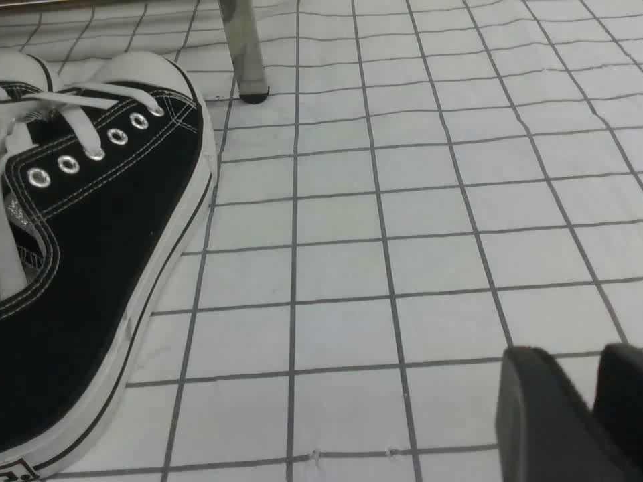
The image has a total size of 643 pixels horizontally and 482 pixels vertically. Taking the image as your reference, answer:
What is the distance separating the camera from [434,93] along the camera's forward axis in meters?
0.464

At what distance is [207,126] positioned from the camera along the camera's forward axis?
1.263ft

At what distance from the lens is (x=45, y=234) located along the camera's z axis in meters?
0.259

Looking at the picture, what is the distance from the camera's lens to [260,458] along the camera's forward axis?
0.257 metres

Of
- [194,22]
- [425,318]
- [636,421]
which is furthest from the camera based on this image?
[194,22]

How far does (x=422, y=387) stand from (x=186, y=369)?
114mm

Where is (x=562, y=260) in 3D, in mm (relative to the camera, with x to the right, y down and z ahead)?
(128, 10, 322)

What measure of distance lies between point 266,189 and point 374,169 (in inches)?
2.86

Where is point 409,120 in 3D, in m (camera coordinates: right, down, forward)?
(0.064, -0.087, 0.440)

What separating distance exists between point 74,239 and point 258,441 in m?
0.121

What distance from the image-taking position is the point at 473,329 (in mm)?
295

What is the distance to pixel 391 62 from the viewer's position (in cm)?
50.8

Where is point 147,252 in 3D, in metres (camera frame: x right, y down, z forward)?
(-0.089, 0.006, 0.311)

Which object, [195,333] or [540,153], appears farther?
[540,153]

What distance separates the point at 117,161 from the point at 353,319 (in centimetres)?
14.2

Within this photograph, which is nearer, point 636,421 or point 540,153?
point 636,421

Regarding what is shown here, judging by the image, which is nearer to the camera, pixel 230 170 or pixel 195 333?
pixel 195 333

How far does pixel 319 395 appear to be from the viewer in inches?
10.88

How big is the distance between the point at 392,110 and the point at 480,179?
0.103 meters

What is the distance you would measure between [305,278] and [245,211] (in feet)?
0.247

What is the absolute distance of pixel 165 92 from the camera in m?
0.355

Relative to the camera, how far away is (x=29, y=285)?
0.805ft

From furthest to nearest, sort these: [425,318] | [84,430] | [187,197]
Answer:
[187,197]
[425,318]
[84,430]
